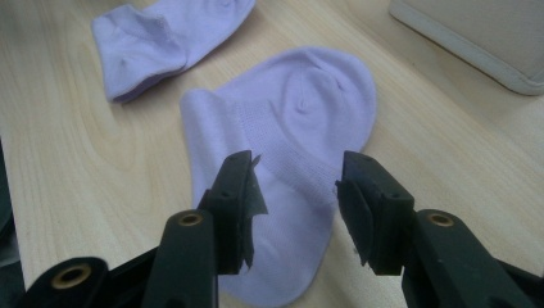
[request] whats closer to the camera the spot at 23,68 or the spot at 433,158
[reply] It's the spot at 433,158.
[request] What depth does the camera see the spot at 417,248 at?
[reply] Close to 0.062 m.
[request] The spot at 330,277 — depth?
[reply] About 0.119 m from the camera.
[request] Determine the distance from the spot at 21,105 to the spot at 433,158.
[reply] About 0.256 m apart.
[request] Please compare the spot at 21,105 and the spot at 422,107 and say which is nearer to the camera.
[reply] Should be the spot at 422,107.
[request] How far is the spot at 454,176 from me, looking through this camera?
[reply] That's 0.134 m.
